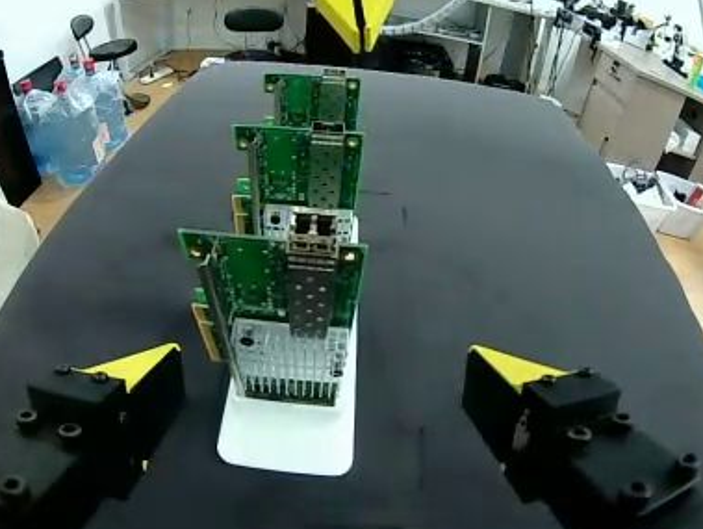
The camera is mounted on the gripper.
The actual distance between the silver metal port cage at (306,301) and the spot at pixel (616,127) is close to 203.7 cm.
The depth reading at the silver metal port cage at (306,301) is 13.0 cm.
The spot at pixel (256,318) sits 15.4 cm from the camera.
